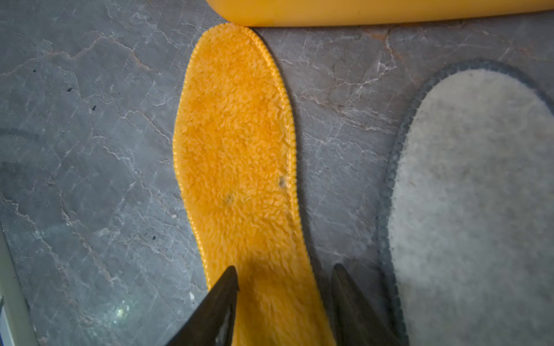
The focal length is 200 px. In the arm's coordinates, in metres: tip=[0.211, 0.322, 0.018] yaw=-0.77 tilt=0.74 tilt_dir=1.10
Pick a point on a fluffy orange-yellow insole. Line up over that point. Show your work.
Fluffy orange-yellow insole: at (233, 137)
Going straight down, the gripper lands at: (282, 278)
Gap right in the image ≈ -0.030 m
Gap up in the image ≈ 0.071 m
Image right, in the arm's axes = (cos(yaw), sin(yaw)) = (cos(-0.77), sin(-0.77)) = (0.718, -0.696)
Image up, in the arm's axes = (-sin(yaw), cos(yaw)) = (0.696, 0.718)
Move = gap right × image right + gap up × image up = -0.030 × (0.718, -0.696) + 0.071 × (0.696, 0.718) = (0.028, 0.072) m
Target = tip + move = (0.211, 0.322) + (0.028, 0.072) = (0.239, 0.394) m
Distance to move = √(0.028² + 0.072²) = 0.077 m
Lined up already (within 0.02 m)? 0.077 ≥ 0.02, so no
